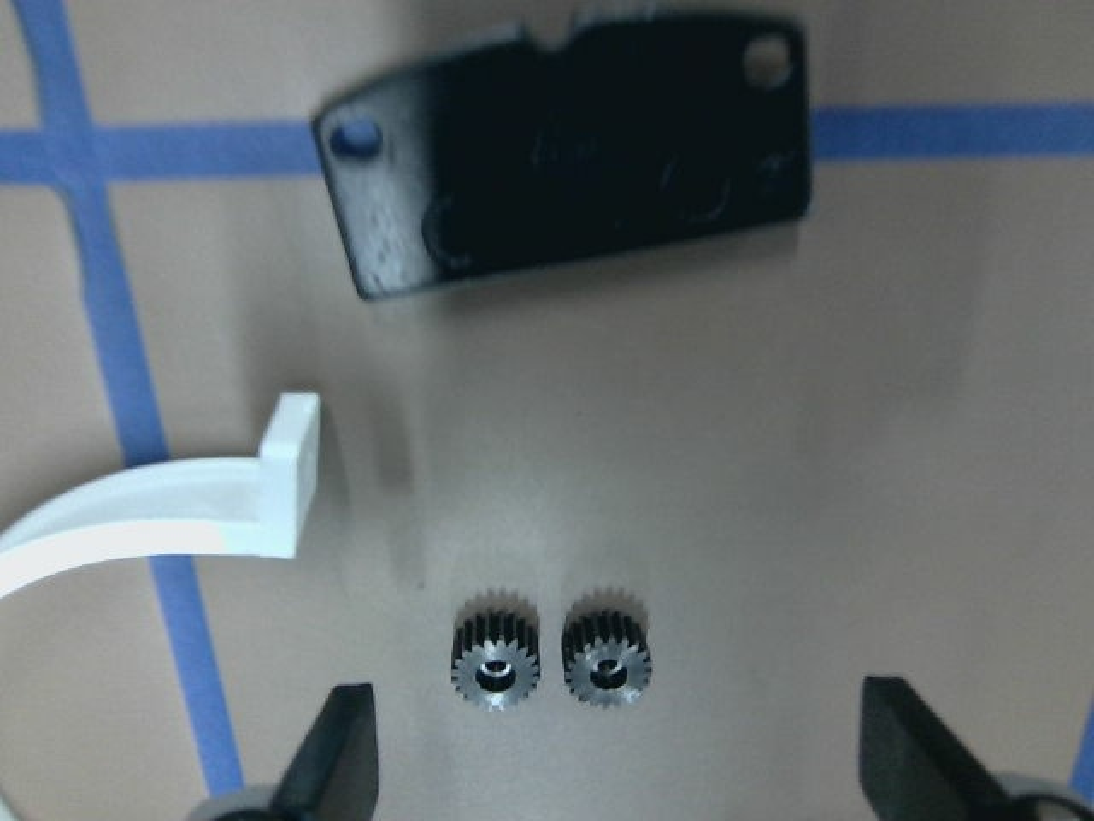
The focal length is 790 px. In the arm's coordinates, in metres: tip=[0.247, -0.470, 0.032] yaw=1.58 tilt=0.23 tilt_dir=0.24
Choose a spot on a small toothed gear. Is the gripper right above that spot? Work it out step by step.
Small toothed gear: pixel (605, 654)
Going straight down, the gripper lands at: (594, 598)
Offset right in the picture ≈ 0.002 m
Offset up in the picture ≈ -0.010 m
Picture right, in the arm's axes = (cos(yaw), sin(yaw)) = (cos(1.58), sin(1.58)) = (-0.009, 1.000)
Picture up, in the arm's axes = (-sin(yaw), cos(yaw)) = (-1.000, -0.009)
Move = offset right × picture right + offset up × picture up = 0.002 × (-0.009, 1.000) + (-0.010) × (-1.000, -0.009) = (0.010, 0.002) m
Goal = tip + move = (0.247, -0.470) + (0.010, 0.002) = (0.257, -0.468) m
Length of the move = √(0.010² + 0.002²) = 0.010 m
Lined up (within 0.02 m)? 0.010 < 0.02, so yes
